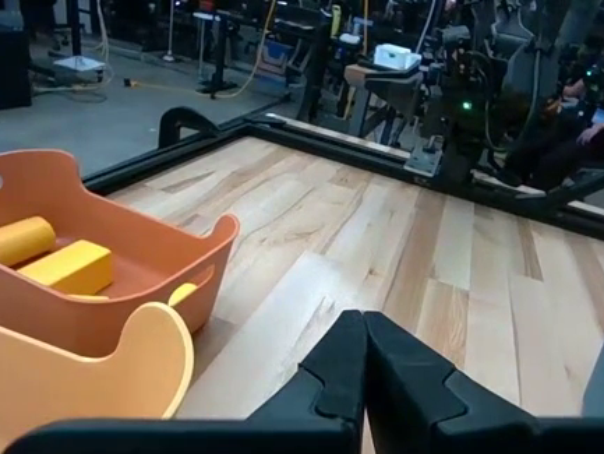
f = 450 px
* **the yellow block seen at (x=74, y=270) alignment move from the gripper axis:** 18.5 cm to the left / 6.2 cm down.
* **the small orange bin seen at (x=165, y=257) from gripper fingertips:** 29.6 cm.
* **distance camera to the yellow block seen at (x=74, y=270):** 31.6 cm.
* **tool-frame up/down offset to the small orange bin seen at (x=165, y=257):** 7.2 cm down.
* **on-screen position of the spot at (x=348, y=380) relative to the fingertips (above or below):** Below.
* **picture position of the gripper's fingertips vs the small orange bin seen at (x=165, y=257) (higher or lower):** Lower.
